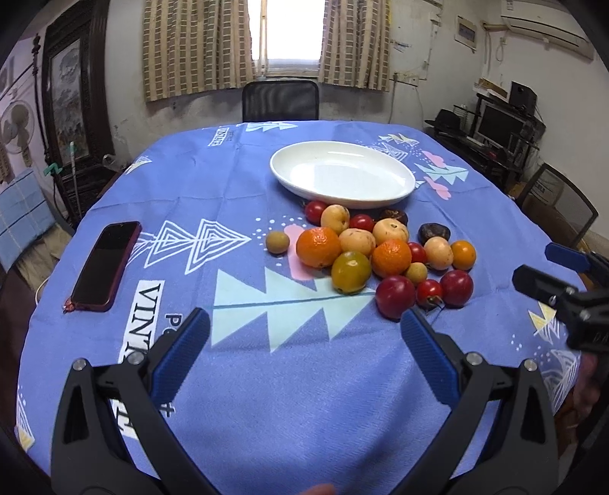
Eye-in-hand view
point (466, 86) or point (397, 224) nearer to camera
Reply in plain English.

Measured from the camera, the closer of point (466, 86) and point (397, 224) is point (397, 224).

Between point (420, 415) and point (141, 113), which is at greater depth? Reply in plain English.

From the camera's viewpoint, the farther of point (420, 415) and point (141, 113) is point (141, 113).

Which of these two is further from the camera: point (430, 288), point (277, 63)? Reply in plain English.

In this photo, of point (430, 288) and point (277, 63), the more distant one is point (277, 63).

Give me the range from the camera to point (268, 390). Report lengths in cm. Reply in plain English.

The depth at point (268, 390) is 15.2 centimeters.

what is distance between point (268, 390) and point (277, 63)
Report lengths in cm. Reply in plain English.

A string stretched from point (268, 390) to point (277, 63) would measure 155.8 centimeters.

